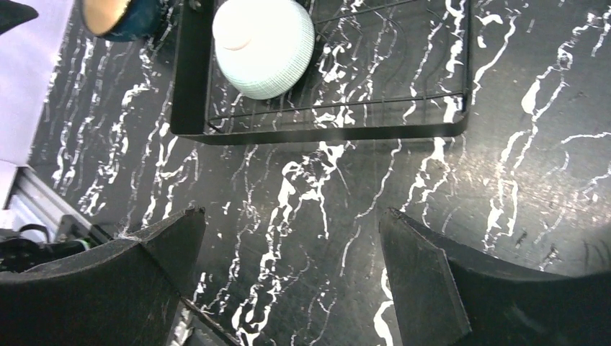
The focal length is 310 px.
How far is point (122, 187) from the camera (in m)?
0.47
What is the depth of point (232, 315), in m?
0.36
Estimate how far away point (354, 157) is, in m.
0.31
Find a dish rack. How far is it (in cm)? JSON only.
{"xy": [382, 88], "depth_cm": 30.5}
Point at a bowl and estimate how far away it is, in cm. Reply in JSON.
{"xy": [264, 28], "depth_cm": 28.5}
